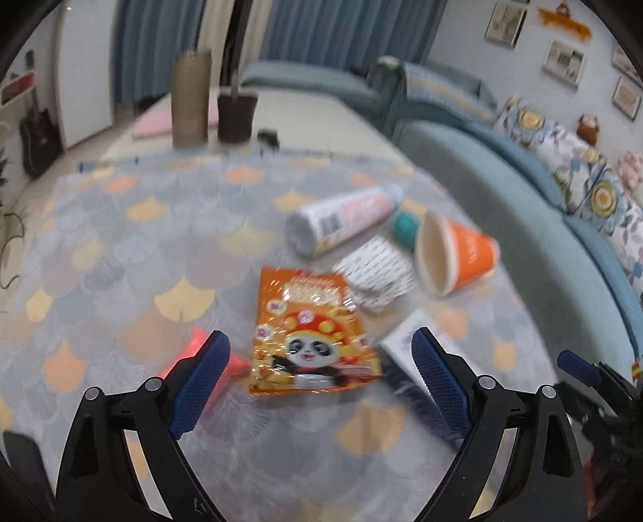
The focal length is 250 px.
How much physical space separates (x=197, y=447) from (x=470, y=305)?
314 millimetres

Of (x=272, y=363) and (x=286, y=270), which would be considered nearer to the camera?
(x=272, y=363)

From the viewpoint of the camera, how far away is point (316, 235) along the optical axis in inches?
8.68

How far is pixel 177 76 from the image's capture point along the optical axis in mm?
252

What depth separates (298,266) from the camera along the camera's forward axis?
0.244 m

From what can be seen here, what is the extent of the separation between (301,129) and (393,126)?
28.75 inches

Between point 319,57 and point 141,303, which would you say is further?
point 319,57

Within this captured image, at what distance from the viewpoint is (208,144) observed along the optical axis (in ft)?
1.253

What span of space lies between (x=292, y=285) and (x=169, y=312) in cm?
11.0

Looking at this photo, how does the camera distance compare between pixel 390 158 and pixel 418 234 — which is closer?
pixel 418 234

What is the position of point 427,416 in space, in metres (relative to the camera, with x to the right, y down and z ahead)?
(0.090, 0.128, 0.167)

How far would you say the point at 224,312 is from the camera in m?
0.194

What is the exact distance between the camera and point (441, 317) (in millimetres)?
242

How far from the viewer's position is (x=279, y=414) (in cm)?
15.2

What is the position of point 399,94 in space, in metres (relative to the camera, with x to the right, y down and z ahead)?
(0.361, -0.791, 0.896)

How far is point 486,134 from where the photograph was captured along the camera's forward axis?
2.821 ft

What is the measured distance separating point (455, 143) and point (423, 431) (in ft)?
3.137
